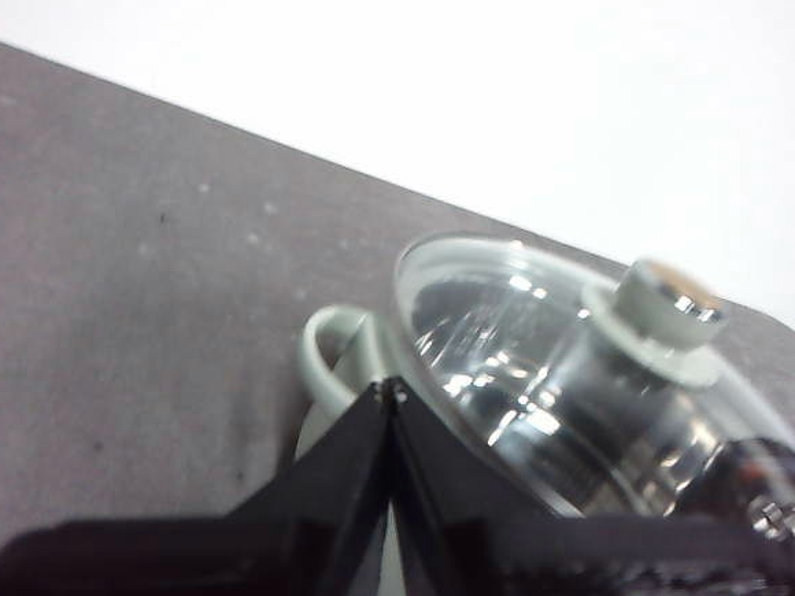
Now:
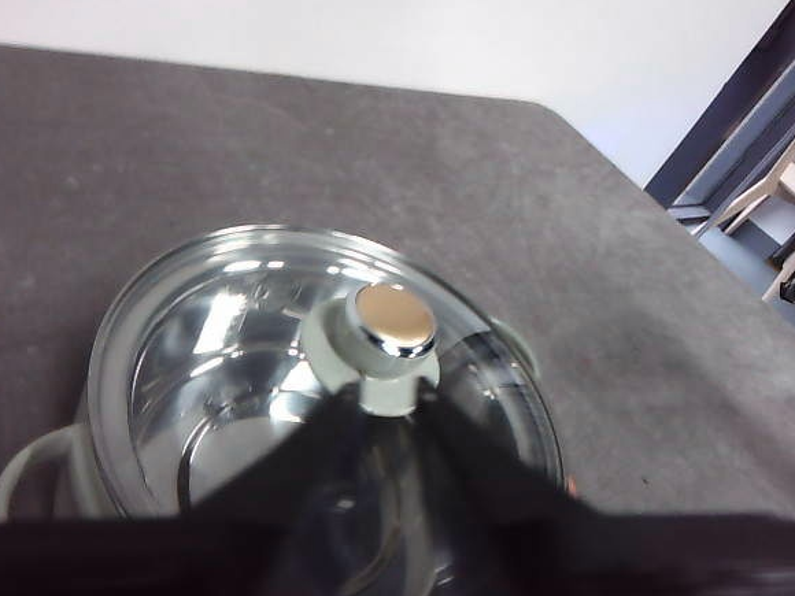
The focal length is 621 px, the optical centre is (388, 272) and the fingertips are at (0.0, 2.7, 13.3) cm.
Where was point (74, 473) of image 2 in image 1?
[363, 350]
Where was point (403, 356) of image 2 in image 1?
[692, 315]
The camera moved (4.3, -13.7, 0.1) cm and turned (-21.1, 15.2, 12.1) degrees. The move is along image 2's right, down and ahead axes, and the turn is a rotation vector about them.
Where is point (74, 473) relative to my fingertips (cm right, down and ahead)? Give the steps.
In image 1: (363, 350)
Lens distortion: small
Corrected for the turn = (363, 350) rotated by (21.1, -15.2, -12.1) degrees = (182, 139)
Parallax in y = 139 - 473 = -334 px
Pixels from centre = 139 - 272 = -133 px
Depth = (focal length * move down - pixels from centre * move ahead) / parallax = (621 * (-13.7) - (-133) * 0.1) / (-334) = (-8507.7 - (-13.3)) / (-334) = -8494.4 / (-334) = 25.4 cm
Right of the camera = (x - centre x) * depth / focal length = (74 - 388) * 25.4 / 621 = -12.8 cm
Down from the camera = (y - centre y) * depth / focal length = (473 - 272) * 25.4 / 621 = 8.2 cm
From the fingertips = (right, down, depth) - fingertips = (-12.8, 8.2, 25.4) - (0.0, 2.7, 13.3) = (-12.8, 5.5, 12.1) cm
Would the fingertips close on that exact spot? no
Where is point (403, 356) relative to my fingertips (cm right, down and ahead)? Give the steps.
In image 1: (692, 315)
Lens distortion: small
Corrected for the turn = (692, 315) rotated by (21.1, -15.2, -12.1) degrees = (497, 40)
Parallax in y = 40 - 356 = -316 px
Pixels from centre = 40 - 272 = -232 px
Depth = (focal length * move down - pixels from centre * move ahead) / parallax = (621 * (-13.7) - (-232) * 0.1) / (-316) = (-8507.7 - (-23.2)) / (-316) = -8484.5 / (-316) = 26.8 cm
Right of the camera = (x - centre x) * depth / focal length = (403 - 388) * 26.8 / 621 = 0.6 cm
Down from the camera = (y - centre y) * depth / focal length = (356 - 272) * 26.8 / 621 = 3.6 cm
From the fingertips = (right, down, depth) - fingertips = (0.6, 3.6, 26.8) - (0.0, 2.7, 13.3) = (0.6, 0.9, 13.5) cm
Would the fingertips close on that exact spot? no
